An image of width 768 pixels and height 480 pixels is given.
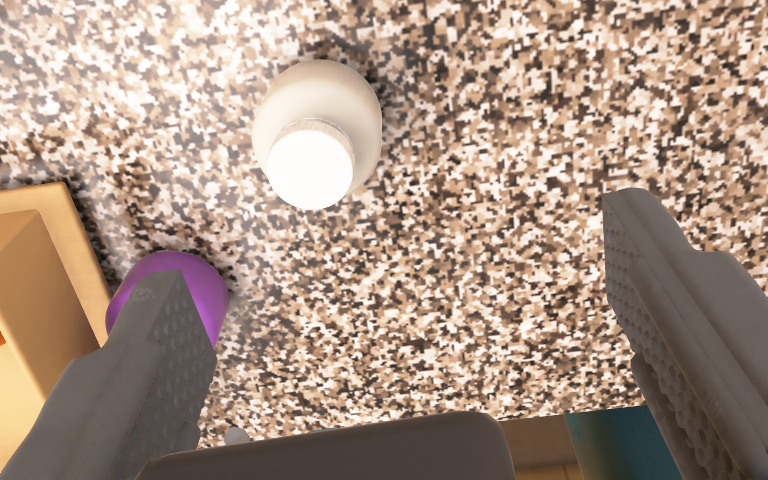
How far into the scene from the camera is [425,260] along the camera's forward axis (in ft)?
1.099

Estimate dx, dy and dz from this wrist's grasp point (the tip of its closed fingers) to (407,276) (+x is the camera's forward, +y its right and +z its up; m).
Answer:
(0.182, 0.009, -0.009)

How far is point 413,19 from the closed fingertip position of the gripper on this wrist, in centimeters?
15.6

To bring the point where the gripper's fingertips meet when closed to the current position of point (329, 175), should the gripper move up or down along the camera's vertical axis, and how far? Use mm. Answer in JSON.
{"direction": "up", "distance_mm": 33}

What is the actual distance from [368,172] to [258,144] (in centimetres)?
4.5

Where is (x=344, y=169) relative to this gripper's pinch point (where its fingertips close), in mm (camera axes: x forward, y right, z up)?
(88, -17, 35)

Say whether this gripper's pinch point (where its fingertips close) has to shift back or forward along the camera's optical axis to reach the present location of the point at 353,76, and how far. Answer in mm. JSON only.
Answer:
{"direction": "forward", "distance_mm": 118}

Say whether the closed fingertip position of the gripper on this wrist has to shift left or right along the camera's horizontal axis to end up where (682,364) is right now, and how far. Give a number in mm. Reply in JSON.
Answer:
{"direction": "right", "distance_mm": 42}

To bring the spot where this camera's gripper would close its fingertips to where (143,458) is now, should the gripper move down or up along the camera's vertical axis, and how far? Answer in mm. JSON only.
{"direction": "down", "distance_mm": 30}

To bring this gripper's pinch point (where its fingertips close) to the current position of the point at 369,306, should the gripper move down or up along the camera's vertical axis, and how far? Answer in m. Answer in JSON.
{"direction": "down", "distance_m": 0.024}

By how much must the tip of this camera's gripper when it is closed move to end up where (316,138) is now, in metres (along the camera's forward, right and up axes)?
(0.082, -0.027, 0.046)

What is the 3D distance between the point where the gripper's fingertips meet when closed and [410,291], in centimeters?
18.7

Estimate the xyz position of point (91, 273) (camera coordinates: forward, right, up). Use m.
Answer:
(0.326, -0.141, -0.016)

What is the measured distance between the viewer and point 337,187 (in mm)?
249

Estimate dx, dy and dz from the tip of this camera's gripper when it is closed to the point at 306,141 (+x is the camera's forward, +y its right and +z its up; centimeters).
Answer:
(8.2, -3.0, 4.5)

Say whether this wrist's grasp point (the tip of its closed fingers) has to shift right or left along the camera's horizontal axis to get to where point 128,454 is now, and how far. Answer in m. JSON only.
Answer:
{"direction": "left", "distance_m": 0.048}

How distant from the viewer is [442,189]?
316 millimetres

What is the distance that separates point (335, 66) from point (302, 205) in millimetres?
63

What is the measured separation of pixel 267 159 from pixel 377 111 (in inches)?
2.17

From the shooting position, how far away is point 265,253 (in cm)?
33.3
